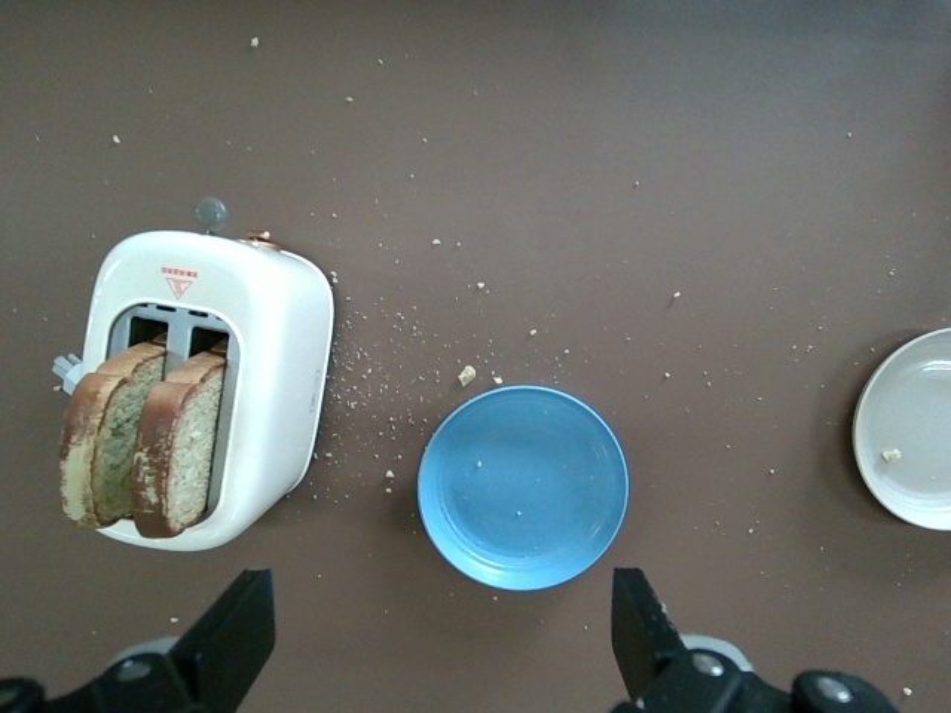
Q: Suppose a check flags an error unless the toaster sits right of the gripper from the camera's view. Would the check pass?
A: No.
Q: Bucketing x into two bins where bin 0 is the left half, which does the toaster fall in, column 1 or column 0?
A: Column 0.
